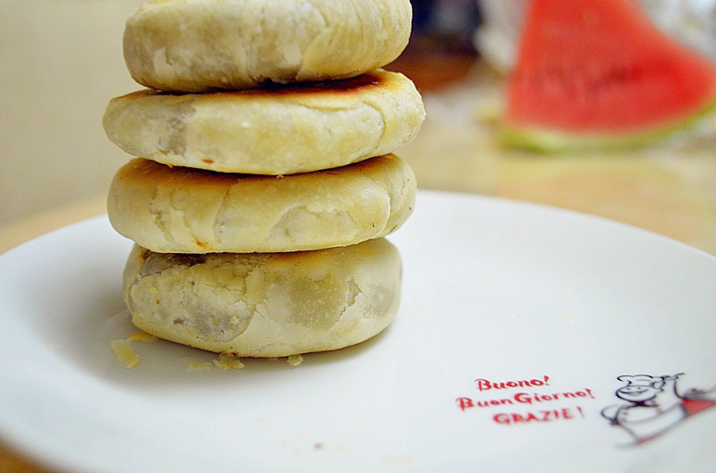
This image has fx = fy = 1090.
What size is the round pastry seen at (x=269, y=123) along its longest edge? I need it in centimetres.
around 7.0 cm

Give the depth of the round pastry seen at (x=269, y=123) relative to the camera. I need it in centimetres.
around 23.5 cm

